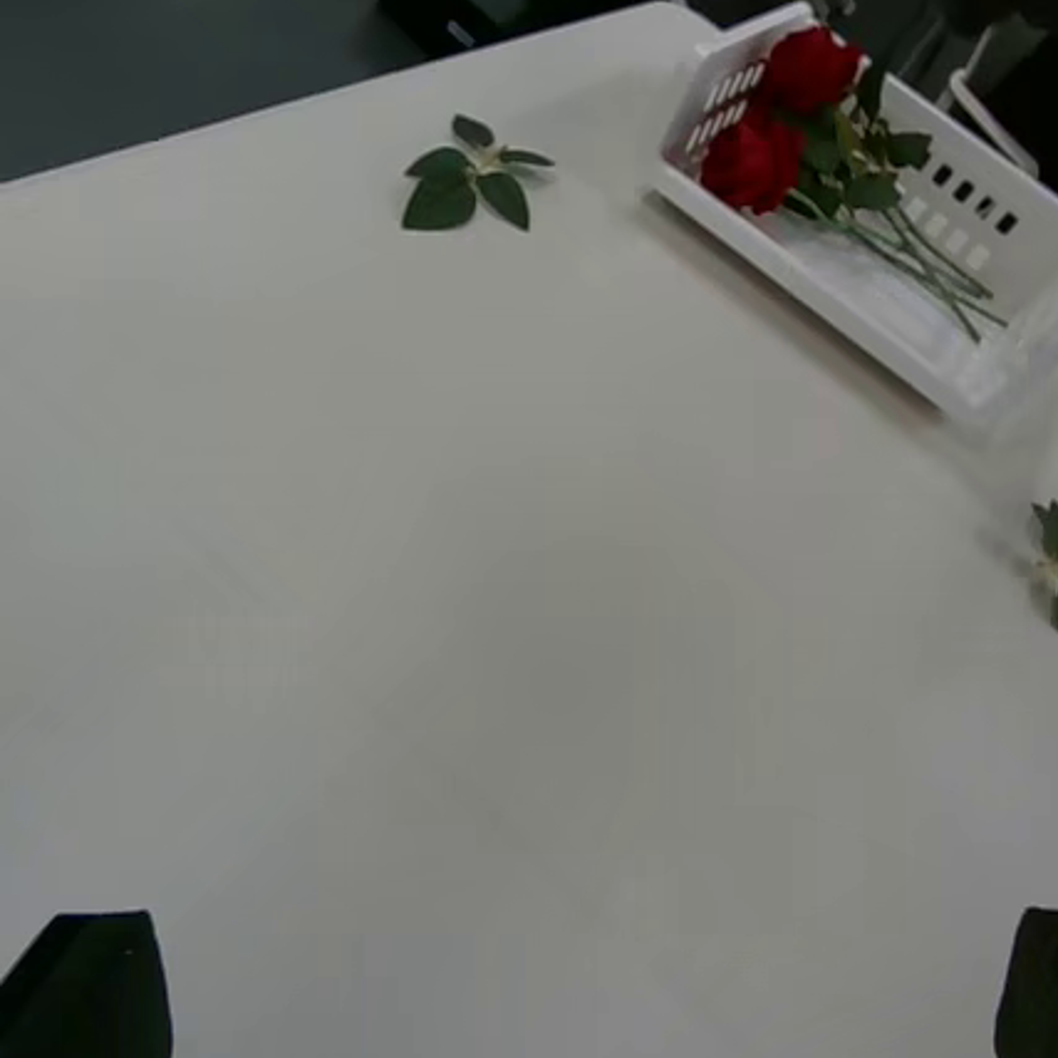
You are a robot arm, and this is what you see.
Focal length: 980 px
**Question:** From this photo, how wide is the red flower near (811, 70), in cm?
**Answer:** Close to 7.4 centimeters.

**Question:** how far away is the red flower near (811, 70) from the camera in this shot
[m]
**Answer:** That's 0.805 meters.

